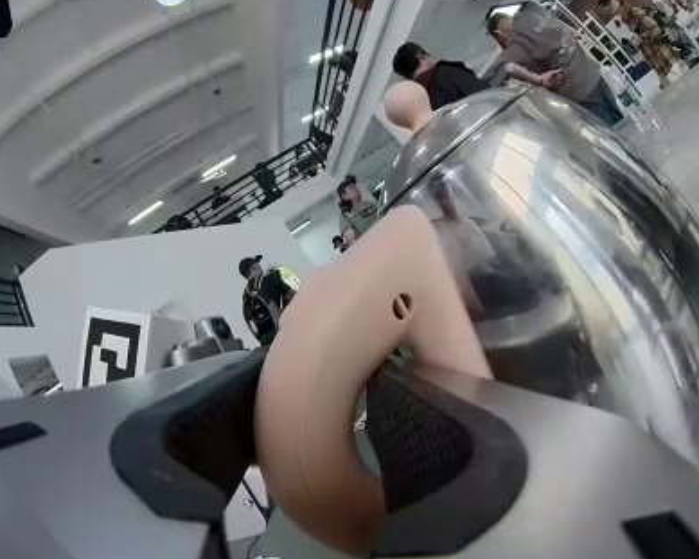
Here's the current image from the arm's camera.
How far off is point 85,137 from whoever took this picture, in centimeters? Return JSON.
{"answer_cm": 339.7}
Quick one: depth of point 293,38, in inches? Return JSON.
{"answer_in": 168.6}
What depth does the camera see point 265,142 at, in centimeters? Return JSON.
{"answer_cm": 731.2}
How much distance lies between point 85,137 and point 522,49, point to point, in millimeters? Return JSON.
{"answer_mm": 6839}
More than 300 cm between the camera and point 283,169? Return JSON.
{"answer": true}
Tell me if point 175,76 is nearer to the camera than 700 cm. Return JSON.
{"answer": true}
